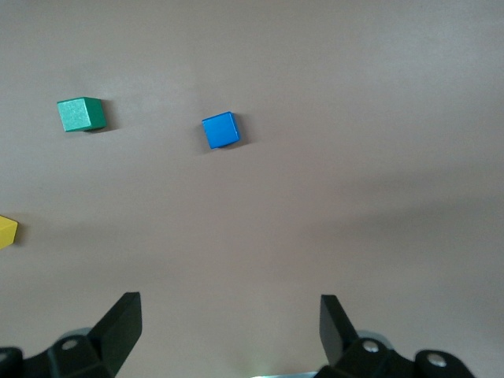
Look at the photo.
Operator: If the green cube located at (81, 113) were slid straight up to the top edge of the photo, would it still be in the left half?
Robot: yes
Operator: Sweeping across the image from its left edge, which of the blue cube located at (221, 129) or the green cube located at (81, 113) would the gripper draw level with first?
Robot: the green cube
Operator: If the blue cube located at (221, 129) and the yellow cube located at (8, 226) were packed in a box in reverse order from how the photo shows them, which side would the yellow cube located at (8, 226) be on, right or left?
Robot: right
